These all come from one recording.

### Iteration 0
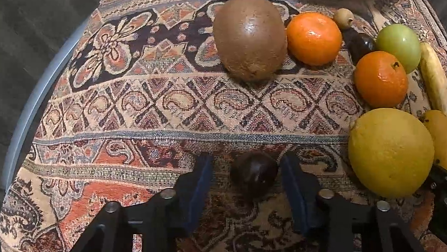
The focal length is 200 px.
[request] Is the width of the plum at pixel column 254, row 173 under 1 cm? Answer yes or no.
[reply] No

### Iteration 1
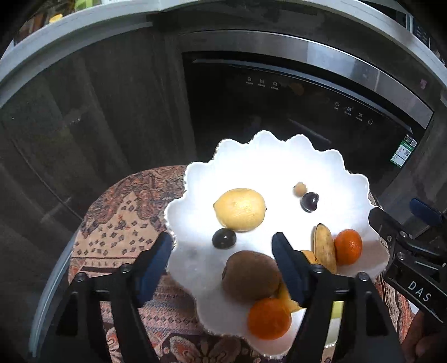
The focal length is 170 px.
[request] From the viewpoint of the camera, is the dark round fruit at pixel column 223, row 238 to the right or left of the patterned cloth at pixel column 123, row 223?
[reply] Right
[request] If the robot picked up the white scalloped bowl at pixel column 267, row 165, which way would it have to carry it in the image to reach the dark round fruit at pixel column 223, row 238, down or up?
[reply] Down
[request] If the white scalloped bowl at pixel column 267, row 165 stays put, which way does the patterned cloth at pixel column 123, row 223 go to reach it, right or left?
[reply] Right
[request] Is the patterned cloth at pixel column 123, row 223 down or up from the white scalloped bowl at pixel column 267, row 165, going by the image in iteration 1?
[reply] Down
